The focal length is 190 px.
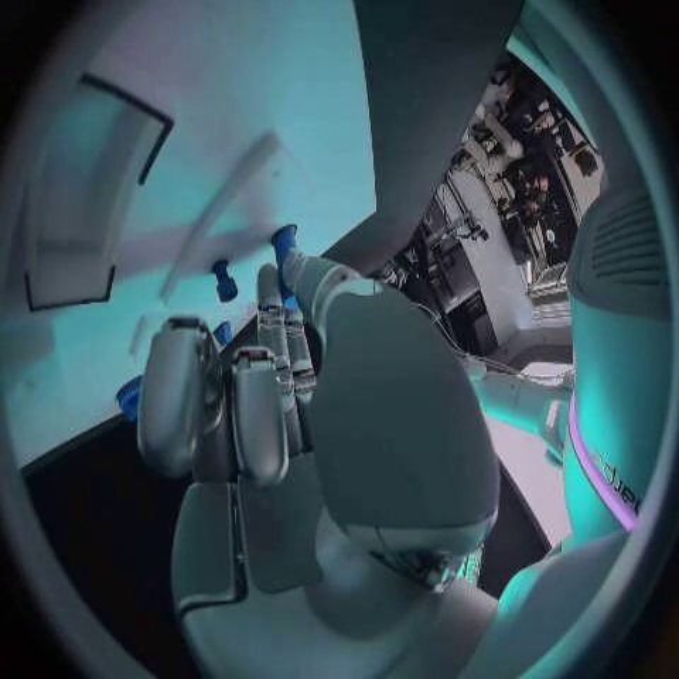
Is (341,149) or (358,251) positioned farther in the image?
(358,251)

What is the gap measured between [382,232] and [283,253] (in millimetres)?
241

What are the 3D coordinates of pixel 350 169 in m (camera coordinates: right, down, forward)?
(0.011, -0.098, 0.116)

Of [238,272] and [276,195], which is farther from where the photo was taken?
[238,272]

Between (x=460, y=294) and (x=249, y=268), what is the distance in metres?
1.591

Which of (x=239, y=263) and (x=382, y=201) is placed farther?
(x=382, y=201)

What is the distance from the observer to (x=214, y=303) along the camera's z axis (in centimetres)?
14.5

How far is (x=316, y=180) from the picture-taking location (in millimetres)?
108

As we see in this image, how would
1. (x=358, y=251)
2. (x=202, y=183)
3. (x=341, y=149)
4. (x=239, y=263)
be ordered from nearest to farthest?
(x=202, y=183), (x=341, y=149), (x=239, y=263), (x=358, y=251)

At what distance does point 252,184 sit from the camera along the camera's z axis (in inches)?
3.08

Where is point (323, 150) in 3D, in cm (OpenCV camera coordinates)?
(-0.6, -8.6, 8.9)

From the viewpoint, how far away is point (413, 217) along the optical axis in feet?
1.093

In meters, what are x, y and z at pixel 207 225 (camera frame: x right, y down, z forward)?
(-0.066, -0.047, 0.079)

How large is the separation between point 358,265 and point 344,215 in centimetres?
23.6

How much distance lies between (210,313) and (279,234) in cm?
9.2

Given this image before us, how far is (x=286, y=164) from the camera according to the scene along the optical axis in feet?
0.271

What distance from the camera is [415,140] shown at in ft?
0.395

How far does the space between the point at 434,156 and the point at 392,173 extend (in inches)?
2.57

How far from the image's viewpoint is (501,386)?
1.092ft

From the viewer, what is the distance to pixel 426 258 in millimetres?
556

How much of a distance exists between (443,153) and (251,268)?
0.757 feet

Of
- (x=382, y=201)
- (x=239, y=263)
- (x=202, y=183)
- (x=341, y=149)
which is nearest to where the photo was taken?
(x=202, y=183)

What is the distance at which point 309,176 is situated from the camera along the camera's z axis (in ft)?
0.330
